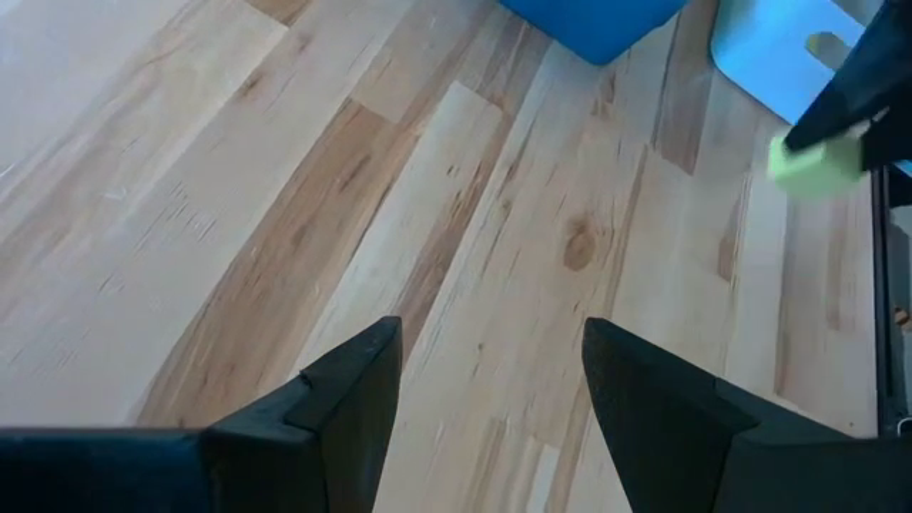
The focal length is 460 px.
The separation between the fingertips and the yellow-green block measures 23.2 cm.
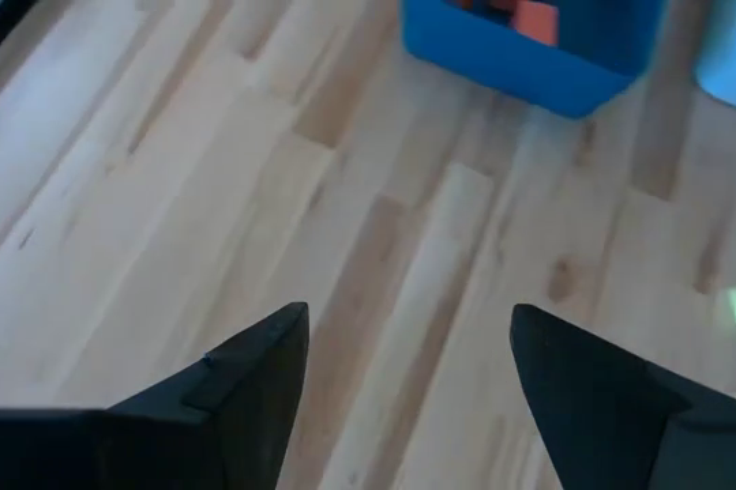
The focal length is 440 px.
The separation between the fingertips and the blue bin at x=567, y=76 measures 28.8 cm.
